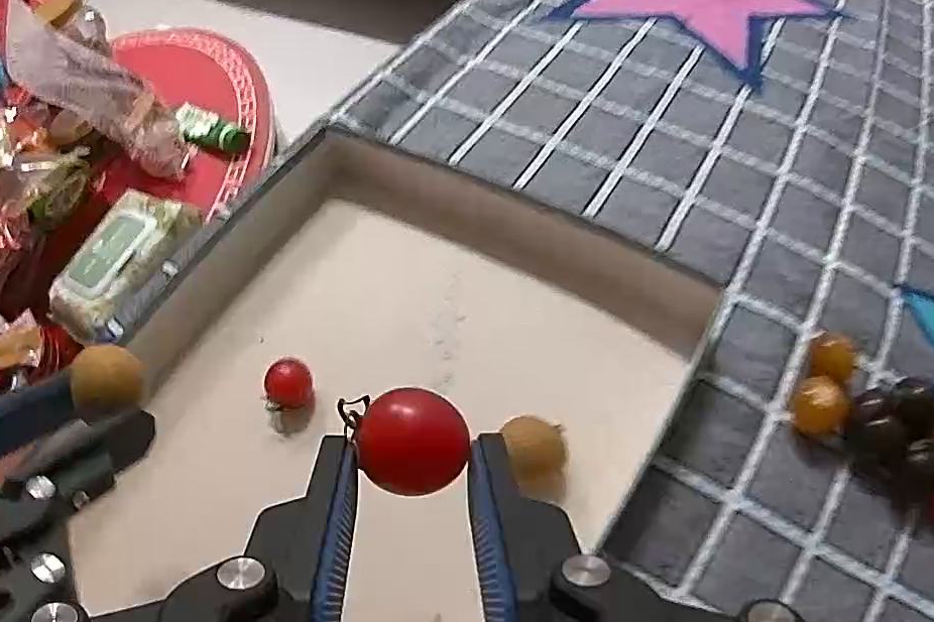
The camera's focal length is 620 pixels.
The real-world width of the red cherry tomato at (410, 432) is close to 2.2 cm.
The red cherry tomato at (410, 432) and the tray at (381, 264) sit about 17.7 cm from each other.
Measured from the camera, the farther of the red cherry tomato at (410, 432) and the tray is the tray.
